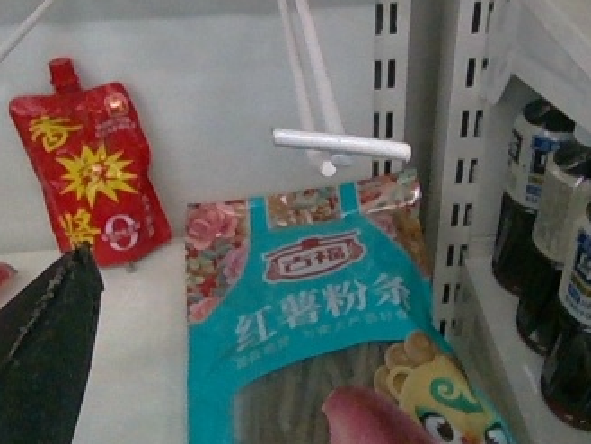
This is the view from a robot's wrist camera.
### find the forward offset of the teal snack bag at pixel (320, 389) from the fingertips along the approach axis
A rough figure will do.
0.22m

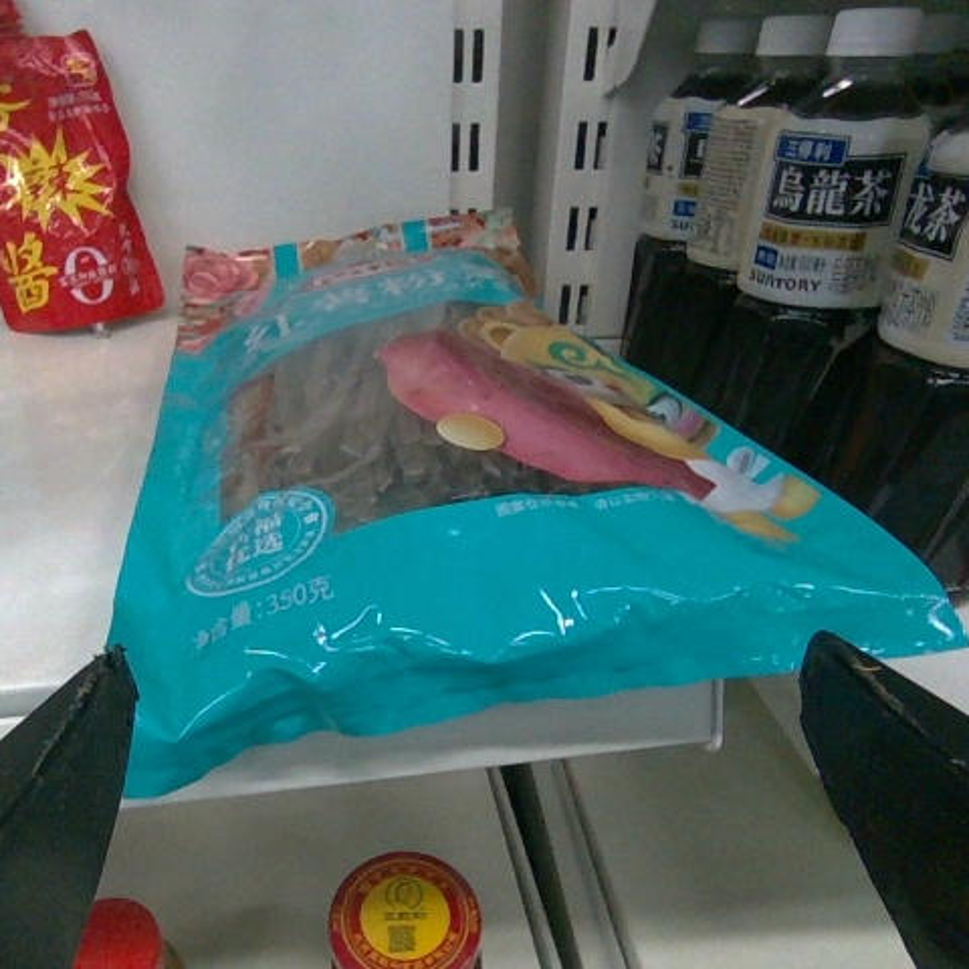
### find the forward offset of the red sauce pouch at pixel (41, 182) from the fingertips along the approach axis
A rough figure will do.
0.39m

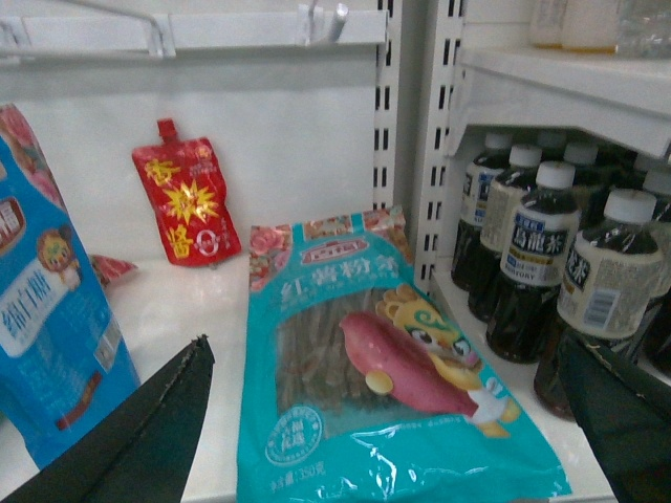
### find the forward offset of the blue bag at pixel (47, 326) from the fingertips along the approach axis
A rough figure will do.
0.14m

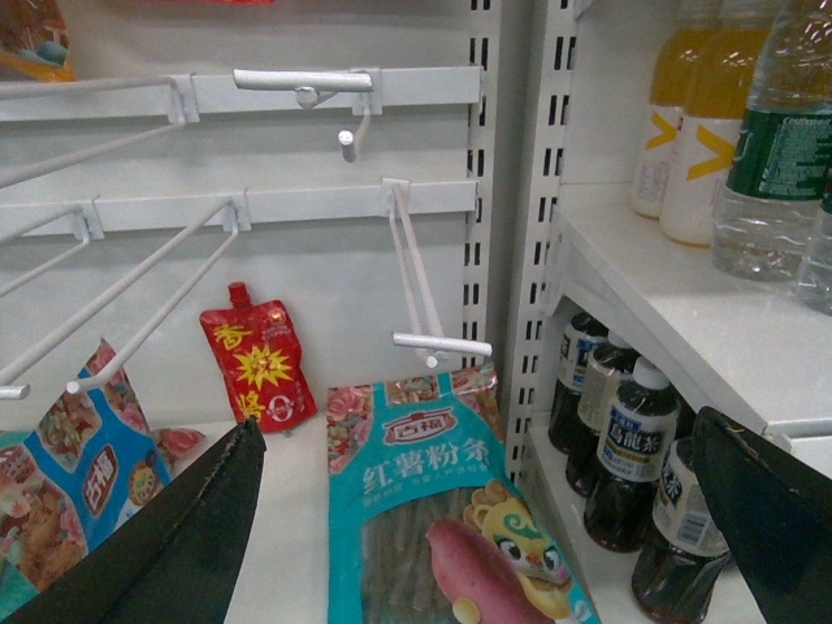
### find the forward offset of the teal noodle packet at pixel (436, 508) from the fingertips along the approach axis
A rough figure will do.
0.23m

